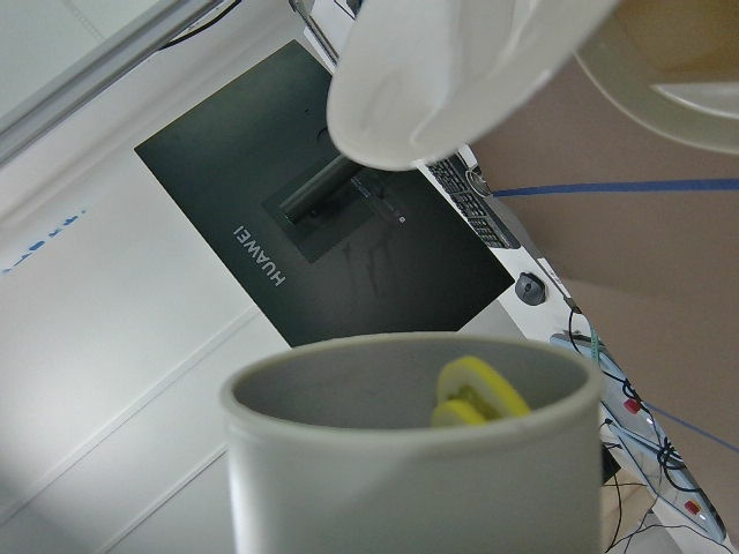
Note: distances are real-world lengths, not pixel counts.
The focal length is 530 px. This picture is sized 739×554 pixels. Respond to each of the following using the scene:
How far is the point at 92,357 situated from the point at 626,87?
2.560 m

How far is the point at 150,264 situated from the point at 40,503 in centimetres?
116.2

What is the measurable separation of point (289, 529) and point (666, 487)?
1.471 m

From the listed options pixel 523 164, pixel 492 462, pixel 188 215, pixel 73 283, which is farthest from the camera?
pixel 73 283

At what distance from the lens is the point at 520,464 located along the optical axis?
0.085 m

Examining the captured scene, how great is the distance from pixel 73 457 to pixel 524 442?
2.756 metres

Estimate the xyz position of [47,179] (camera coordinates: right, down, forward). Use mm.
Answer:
(-1233, -366, 2034)

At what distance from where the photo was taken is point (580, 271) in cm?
66.4

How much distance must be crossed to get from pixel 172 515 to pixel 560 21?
283.1cm

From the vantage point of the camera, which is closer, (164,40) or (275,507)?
(275,507)

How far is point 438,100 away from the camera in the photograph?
0.331 ft

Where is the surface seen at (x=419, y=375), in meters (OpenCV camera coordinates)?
(0.014, 0.029, 0.155)

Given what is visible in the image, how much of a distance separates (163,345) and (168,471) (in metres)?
0.589

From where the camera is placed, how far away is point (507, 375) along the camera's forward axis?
0.143m

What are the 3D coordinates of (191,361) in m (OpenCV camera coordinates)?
(-0.829, 0.400, 2.461)

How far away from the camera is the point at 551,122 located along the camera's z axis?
0.495m

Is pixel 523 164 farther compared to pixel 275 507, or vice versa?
pixel 523 164

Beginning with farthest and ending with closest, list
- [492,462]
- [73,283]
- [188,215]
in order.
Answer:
1. [73,283]
2. [188,215]
3. [492,462]

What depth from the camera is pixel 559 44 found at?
7.8cm

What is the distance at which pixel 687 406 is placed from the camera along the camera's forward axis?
0.677 m

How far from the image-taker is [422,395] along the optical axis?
0.512ft

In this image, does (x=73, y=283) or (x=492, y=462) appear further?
(x=73, y=283)

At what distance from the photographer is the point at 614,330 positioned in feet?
2.298
